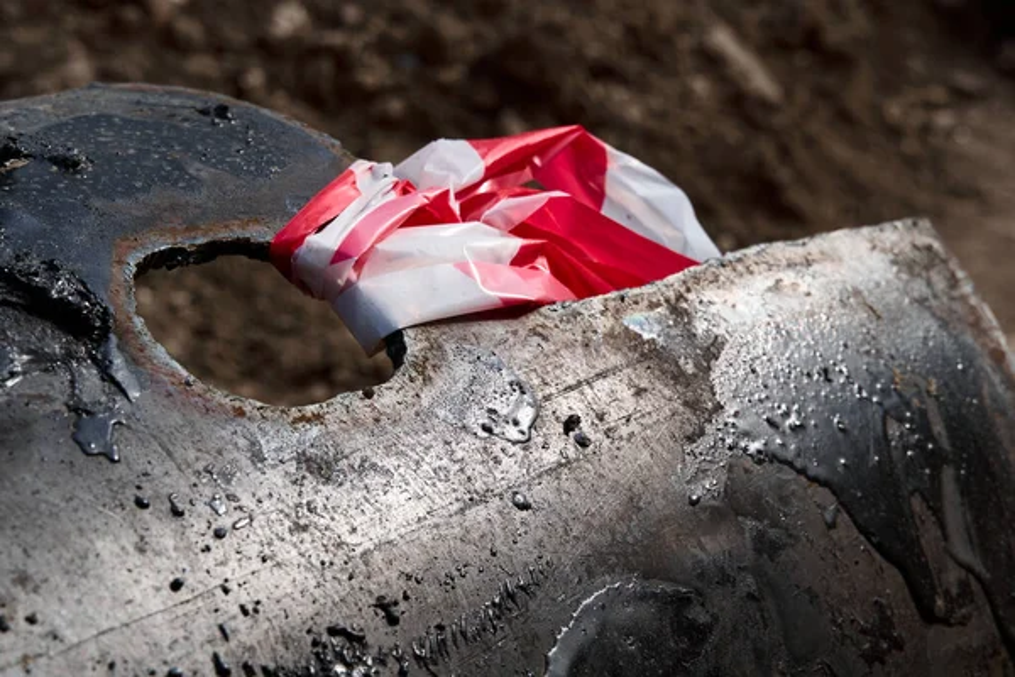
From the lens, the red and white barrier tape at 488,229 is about 81.9 cm away.
